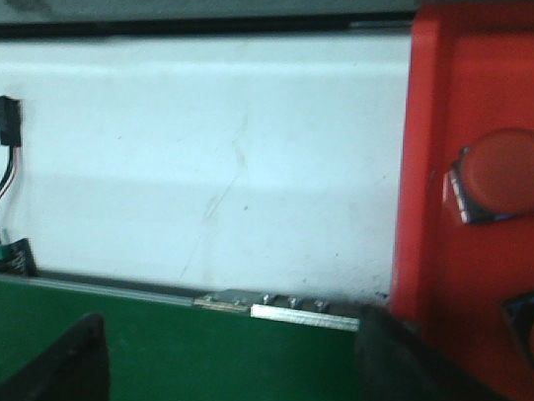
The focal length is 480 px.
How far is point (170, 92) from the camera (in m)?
0.346
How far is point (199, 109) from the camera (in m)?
0.338
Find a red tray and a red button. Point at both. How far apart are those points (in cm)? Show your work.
Red tray: at (479, 72), depth ~ 28.5 cm
Red button: at (504, 164), depth ~ 20.8 cm
Gap in the image plane ~ 6.7 cm
Depth gap = 28.5 - 20.8 = 7.7 cm
Total distance = sqrt(gap in the image plane**2 + depth gap**2) = sqrt(6.7**2 + 7.7**2) = 10.2 cm
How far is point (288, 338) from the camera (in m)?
0.240
